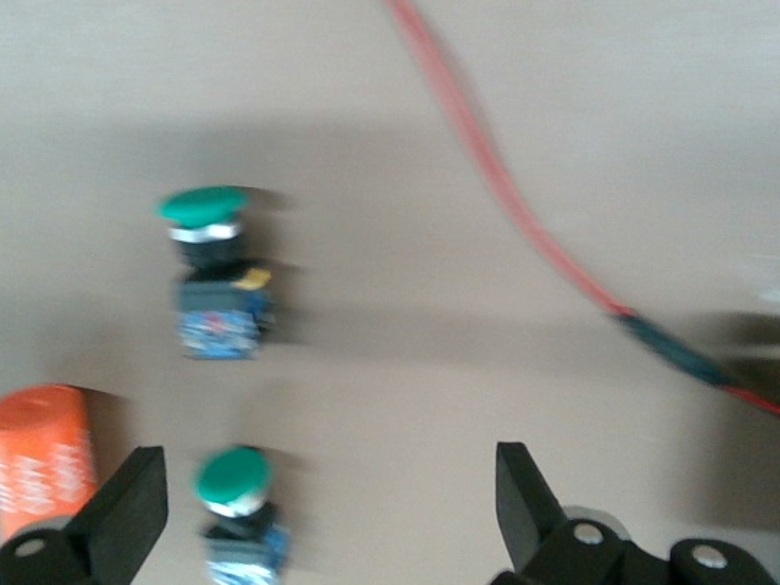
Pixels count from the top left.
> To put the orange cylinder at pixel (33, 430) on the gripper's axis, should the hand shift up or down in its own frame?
Down
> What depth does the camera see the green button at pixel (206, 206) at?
24.4 centimeters
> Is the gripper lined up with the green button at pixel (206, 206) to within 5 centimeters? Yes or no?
No
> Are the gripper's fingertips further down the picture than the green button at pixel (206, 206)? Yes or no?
Yes
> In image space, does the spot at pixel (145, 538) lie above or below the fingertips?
Below
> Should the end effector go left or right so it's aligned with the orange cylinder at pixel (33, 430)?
Left
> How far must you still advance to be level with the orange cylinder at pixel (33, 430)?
11.4 centimeters
